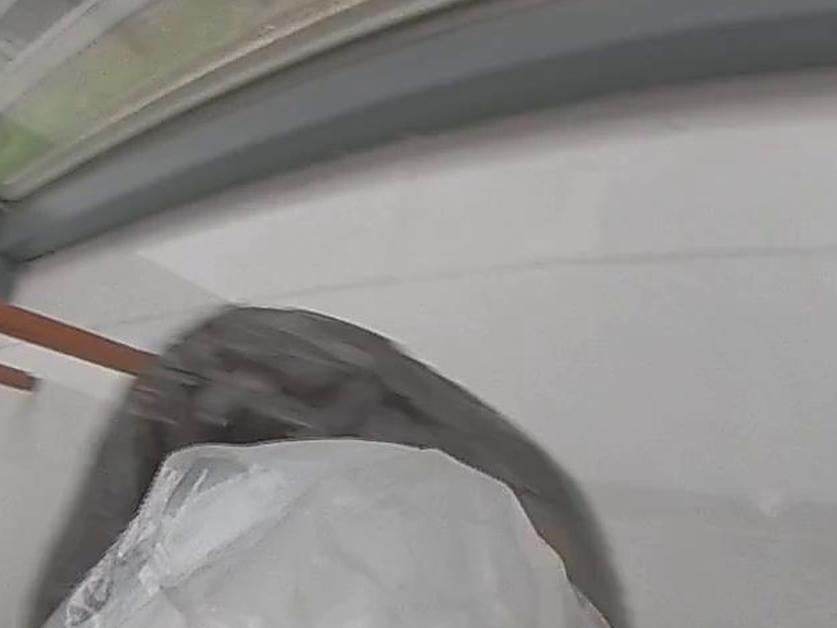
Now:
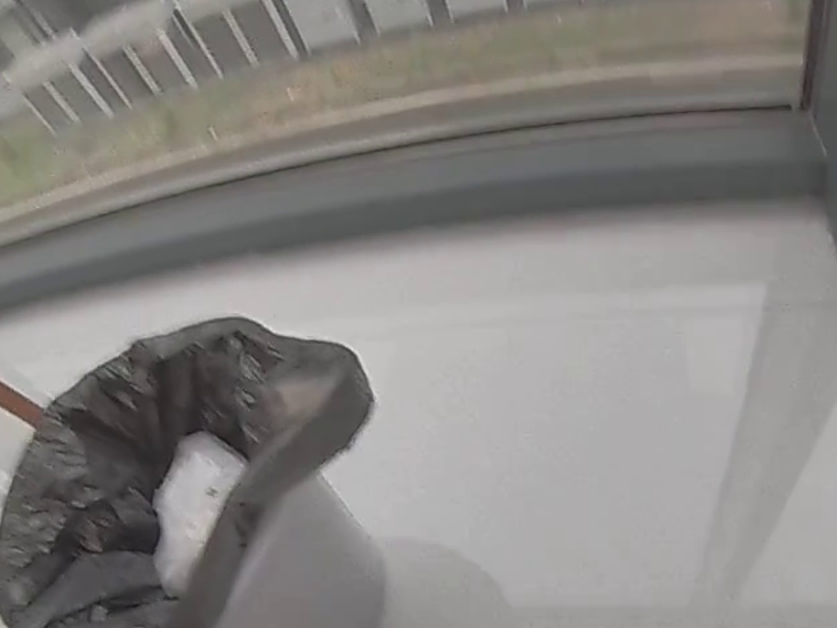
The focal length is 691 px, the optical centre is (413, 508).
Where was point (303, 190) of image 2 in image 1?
[483, 36]
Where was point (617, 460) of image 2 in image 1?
out of view
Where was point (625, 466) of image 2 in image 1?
out of view
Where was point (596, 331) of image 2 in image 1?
out of view
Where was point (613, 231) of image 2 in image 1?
out of view
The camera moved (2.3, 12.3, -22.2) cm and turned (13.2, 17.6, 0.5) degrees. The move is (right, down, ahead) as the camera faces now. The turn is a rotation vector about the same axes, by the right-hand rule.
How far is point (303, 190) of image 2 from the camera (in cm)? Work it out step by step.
Match in image 1: (483, 36)
Lens distortion: too large to triangulate
Depth by eye ≈ 76.9 cm
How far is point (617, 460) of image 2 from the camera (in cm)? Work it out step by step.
Match in image 1: out of view, so can't triangulate
Depth by eye ≈ 58.3 cm
